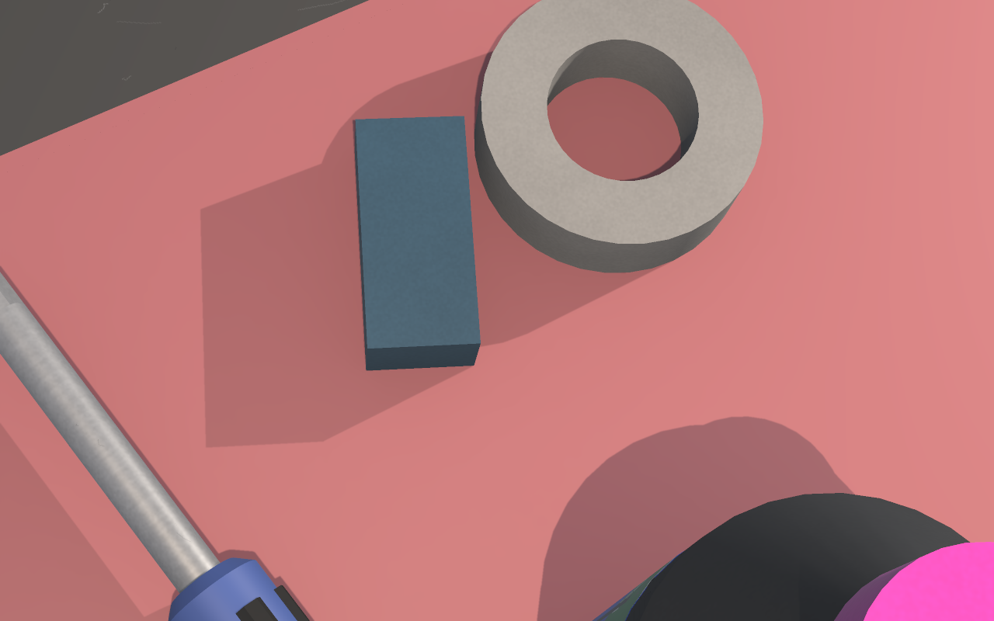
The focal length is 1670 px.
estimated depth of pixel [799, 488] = 13.7 inches
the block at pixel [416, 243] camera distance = 13.3 inches
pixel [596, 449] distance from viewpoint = 13.6 inches
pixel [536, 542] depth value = 13.4 inches
